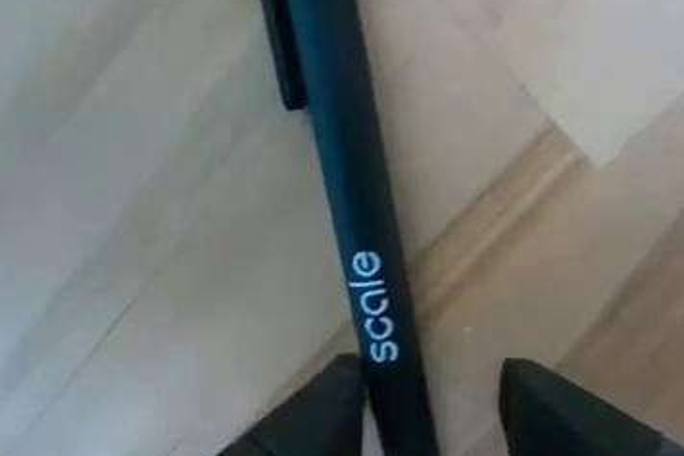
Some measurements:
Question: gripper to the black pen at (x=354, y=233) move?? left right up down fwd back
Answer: I'd say 1.5cm left, 3.1cm up and 1.0cm back.

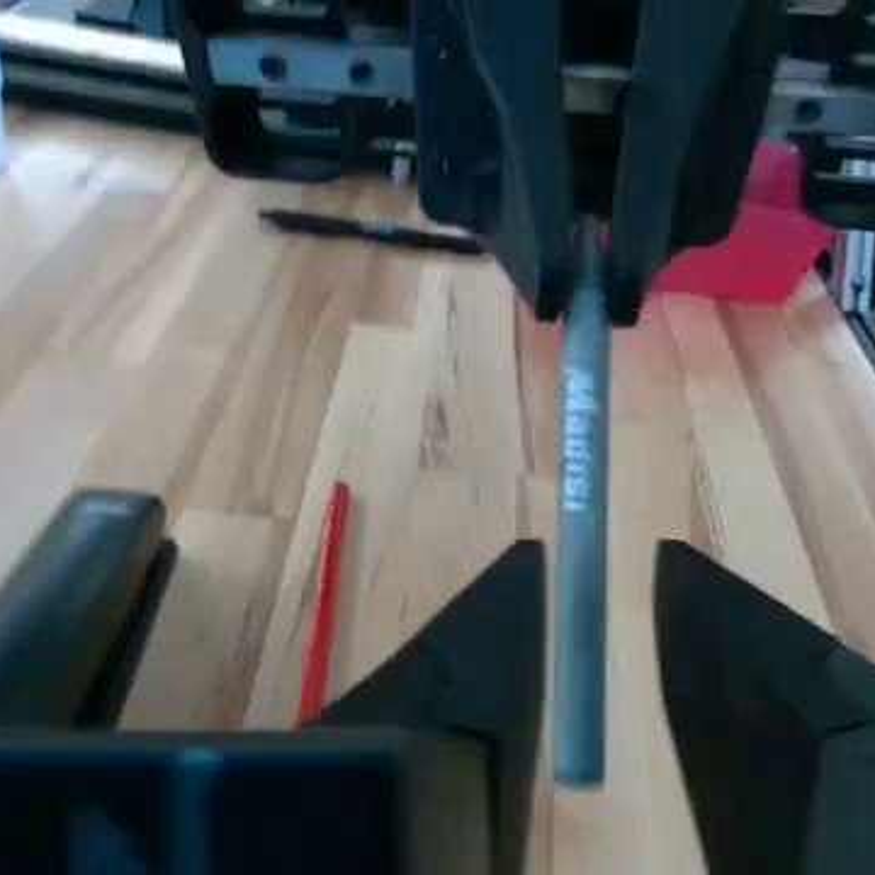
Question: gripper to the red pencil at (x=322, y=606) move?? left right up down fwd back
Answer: I'd say 9.0cm left, 9.9cm down and 15.4cm forward.

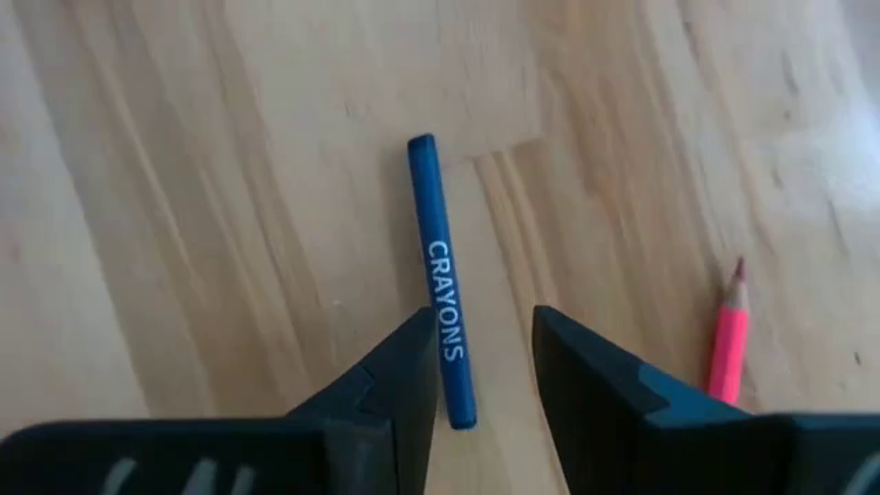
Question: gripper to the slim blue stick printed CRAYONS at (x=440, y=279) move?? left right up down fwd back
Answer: I'd say 1.2cm left, 0.7cm up and 1.0cm forward.

